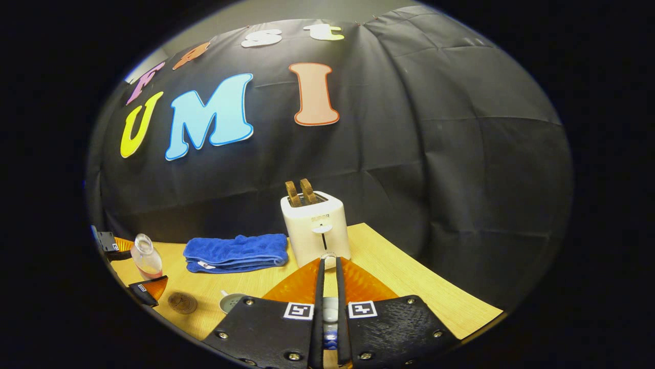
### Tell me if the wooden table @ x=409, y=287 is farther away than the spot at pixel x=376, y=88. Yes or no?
No.

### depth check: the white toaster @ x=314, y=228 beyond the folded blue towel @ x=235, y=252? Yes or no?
No.

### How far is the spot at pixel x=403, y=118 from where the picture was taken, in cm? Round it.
Depth: 46 cm.

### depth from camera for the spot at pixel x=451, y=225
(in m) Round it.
Roughly 0.36 m from the viewpoint.

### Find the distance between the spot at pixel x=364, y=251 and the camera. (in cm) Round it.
Its depth is about 38 cm.

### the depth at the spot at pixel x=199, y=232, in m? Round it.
Its depth is about 0.42 m.

